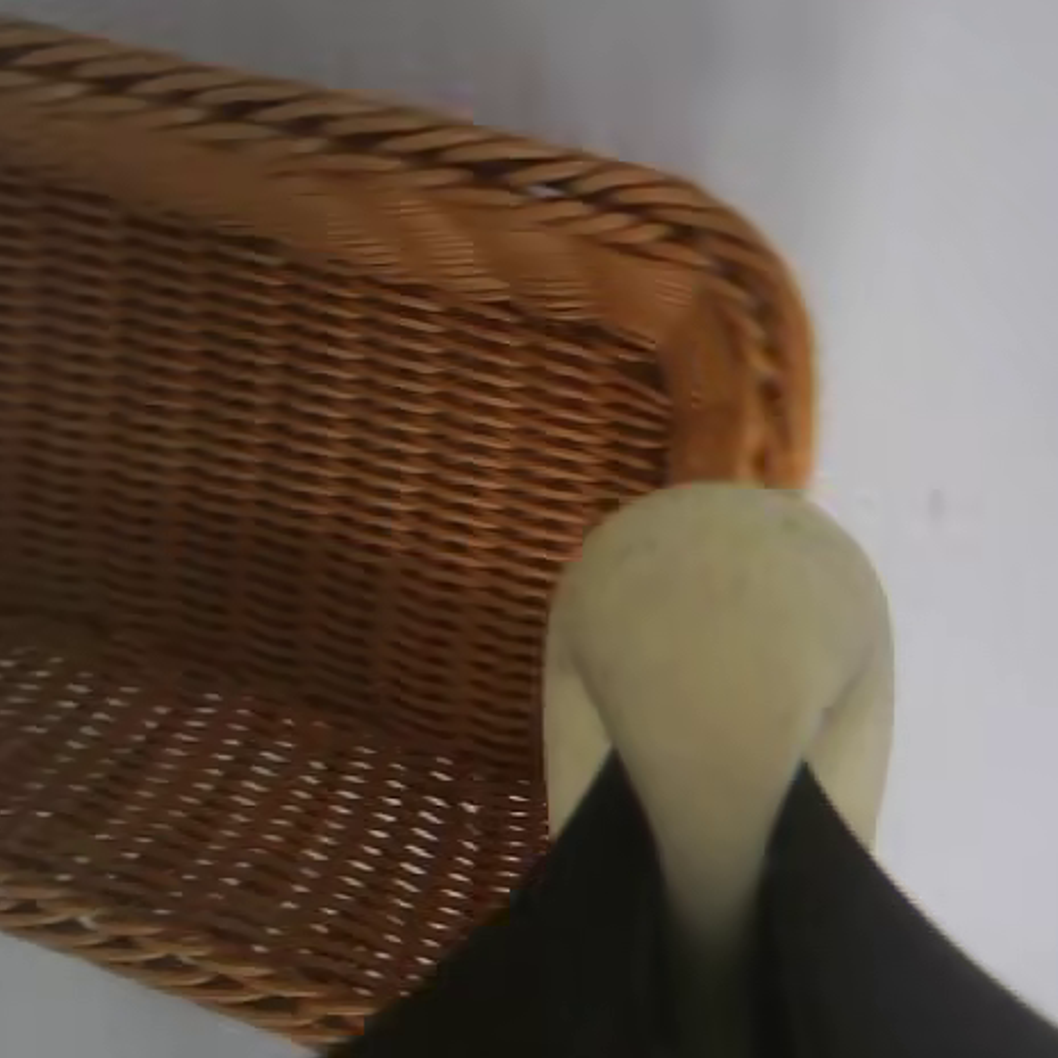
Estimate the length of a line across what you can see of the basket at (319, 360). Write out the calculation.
Actual size ≈ 17.9 cm
Edges: (218, 1008), (413, 109)
Size in the image = √((413 − 218)² + (1008 − 109)²) = 920 px
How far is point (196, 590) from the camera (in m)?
0.32
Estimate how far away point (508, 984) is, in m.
0.07
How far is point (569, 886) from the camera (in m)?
0.09
